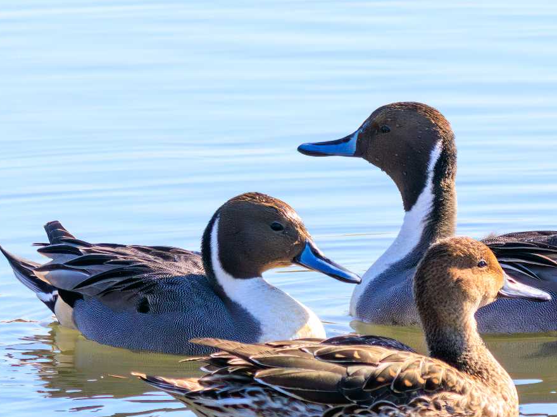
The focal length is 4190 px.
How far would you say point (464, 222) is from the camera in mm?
26996

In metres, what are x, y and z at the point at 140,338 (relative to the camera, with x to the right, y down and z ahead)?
(-0.75, 0.71, 22.77)

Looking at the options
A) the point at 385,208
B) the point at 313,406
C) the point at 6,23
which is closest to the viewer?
the point at 313,406

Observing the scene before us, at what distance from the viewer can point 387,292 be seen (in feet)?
78.1

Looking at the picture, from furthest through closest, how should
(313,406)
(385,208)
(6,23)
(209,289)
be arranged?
(6,23)
(385,208)
(209,289)
(313,406)

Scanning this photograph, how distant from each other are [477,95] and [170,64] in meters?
3.01

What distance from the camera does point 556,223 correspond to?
2664 cm

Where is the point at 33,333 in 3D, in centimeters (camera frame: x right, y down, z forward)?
(-136, 70, 2328)

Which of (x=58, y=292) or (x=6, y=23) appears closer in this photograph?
(x=58, y=292)

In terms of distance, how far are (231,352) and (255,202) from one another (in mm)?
3586

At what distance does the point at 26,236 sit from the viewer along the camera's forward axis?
26163mm

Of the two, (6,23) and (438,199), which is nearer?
(438,199)

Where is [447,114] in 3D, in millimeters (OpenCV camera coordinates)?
(1222, -683, 30264)

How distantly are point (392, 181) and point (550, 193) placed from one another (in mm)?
1060

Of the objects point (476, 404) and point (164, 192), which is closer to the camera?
point (476, 404)

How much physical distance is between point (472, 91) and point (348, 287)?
572cm

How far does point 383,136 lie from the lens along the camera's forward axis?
25259mm

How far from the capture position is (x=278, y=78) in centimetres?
3184

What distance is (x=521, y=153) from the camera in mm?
28910

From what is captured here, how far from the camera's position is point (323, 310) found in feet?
81.6

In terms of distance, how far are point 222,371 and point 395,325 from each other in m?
4.87

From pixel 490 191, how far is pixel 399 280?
386 centimetres

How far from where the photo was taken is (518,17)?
3494 centimetres
